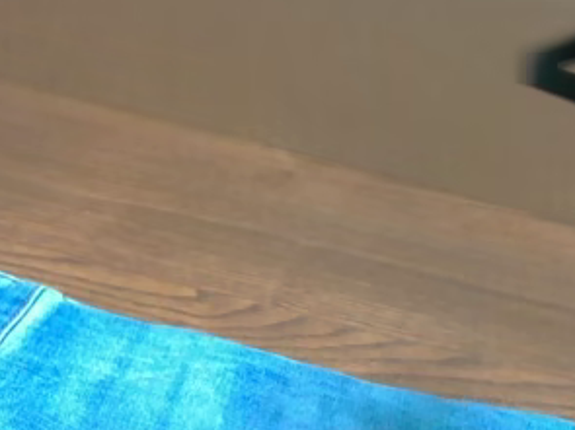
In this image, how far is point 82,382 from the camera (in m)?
0.266

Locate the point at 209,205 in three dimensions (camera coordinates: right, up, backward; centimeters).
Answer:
(-6.0, 0.7, -50.3)

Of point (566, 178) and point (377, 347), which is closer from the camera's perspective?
point (377, 347)

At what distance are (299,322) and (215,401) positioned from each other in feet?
0.414

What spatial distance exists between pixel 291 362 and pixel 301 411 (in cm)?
2.7

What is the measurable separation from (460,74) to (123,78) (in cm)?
31.3

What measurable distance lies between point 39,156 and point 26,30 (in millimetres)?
161

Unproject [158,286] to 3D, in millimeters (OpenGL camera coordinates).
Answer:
(-79, -45, -400)

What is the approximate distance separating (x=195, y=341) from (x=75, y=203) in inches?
8.35

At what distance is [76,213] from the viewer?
458mm

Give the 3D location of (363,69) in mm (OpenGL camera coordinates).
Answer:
(69, 131, -572)

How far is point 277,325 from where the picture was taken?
387 mm

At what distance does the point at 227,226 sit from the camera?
0.481 meters

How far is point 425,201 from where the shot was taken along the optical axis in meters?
0.590

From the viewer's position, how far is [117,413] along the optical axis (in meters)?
0.259

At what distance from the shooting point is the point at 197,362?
288 mm

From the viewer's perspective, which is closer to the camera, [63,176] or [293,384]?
[293,384]

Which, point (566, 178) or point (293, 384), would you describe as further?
point (566, 178)

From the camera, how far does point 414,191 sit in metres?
0.603

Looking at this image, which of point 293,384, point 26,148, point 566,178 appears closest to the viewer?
point 293,384

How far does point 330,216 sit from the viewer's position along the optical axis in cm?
52.5

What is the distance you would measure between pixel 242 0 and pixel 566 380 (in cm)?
40.3

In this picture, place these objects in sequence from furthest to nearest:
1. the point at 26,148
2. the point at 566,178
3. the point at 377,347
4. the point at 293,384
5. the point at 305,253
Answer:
the point at 566,178 → the point at 26,148 → the point at 305,253 → the point at 377,347 → the point at 293,384
